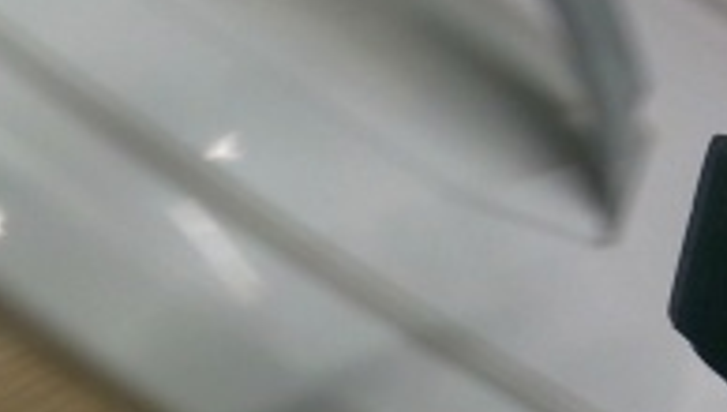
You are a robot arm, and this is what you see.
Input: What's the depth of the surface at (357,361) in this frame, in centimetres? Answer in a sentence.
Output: It's 14.6 cm away.
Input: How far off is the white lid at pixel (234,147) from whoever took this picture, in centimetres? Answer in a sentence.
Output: I'd estimate 15.4 cm.
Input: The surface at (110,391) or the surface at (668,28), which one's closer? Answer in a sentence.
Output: The surface at (110,391) is closest.
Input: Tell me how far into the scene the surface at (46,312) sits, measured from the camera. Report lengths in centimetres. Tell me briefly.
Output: Around 12.8 cm.
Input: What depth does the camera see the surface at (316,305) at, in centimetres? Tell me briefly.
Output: Looks like 14.7 cm.
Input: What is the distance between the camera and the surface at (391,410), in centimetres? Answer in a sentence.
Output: The depth is 14.5 cm.
